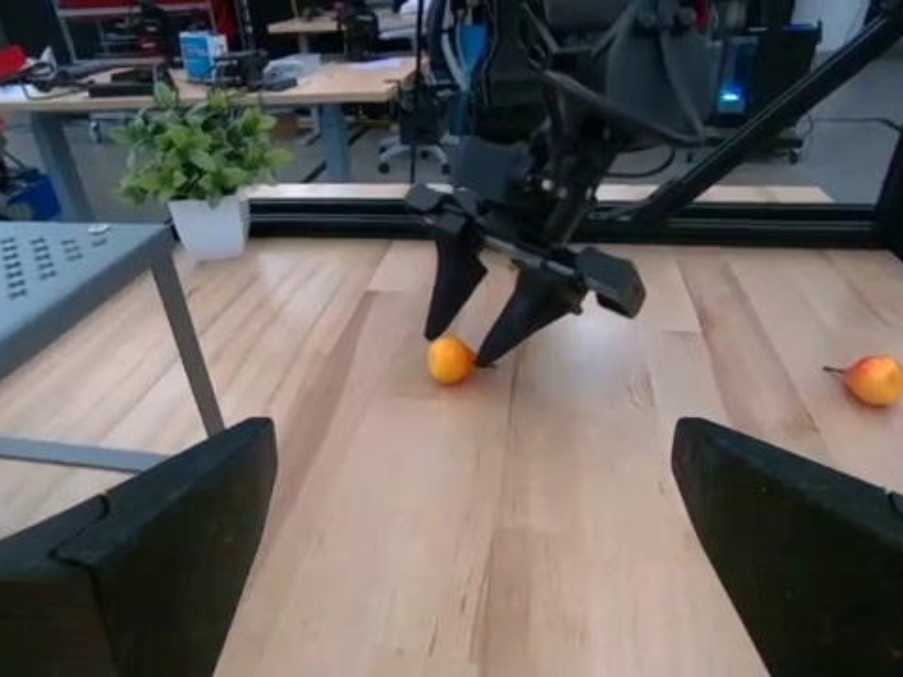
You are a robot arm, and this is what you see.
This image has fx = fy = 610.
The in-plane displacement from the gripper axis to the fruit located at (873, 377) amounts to 26.5 centimeters right and 9.0 centimeters down.
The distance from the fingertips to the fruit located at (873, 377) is 37.2 centimeters.
